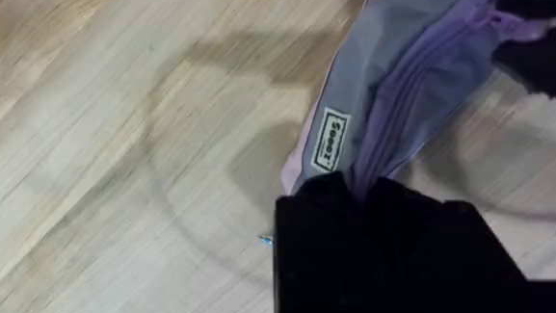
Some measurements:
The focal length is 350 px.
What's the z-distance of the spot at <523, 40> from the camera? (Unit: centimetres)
The depth is 13.9 centimetres.
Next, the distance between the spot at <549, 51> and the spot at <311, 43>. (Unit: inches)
About 6.2 inches apart.
